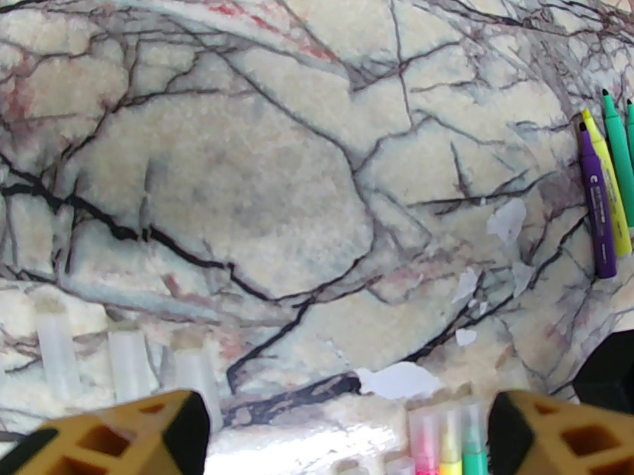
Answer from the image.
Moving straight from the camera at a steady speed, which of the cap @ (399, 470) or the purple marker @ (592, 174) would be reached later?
the purple marker

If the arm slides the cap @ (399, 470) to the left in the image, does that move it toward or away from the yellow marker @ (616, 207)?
away from

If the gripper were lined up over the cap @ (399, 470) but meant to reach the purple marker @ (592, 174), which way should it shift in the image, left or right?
right

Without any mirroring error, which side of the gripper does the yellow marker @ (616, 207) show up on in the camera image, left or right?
right

